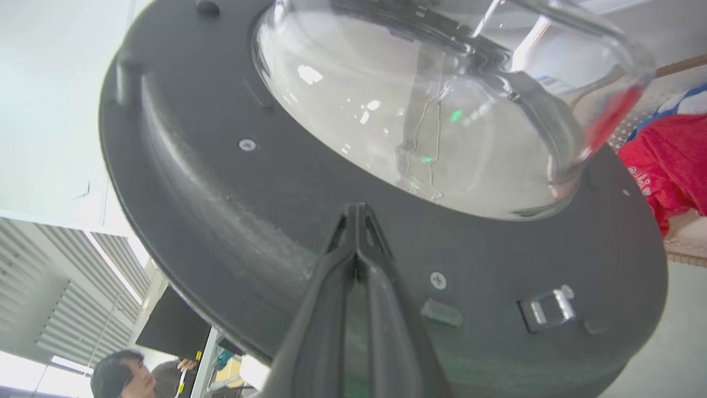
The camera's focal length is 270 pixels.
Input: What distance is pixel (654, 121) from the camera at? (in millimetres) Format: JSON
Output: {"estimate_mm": 341}
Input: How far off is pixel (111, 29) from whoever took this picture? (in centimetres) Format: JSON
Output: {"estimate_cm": 81.2}
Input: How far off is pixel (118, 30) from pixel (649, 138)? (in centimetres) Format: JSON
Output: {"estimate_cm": 129.3}
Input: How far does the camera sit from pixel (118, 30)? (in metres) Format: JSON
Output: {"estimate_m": 0.812}
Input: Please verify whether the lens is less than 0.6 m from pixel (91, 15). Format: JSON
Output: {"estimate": false}
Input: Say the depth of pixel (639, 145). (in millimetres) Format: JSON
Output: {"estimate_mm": 355}
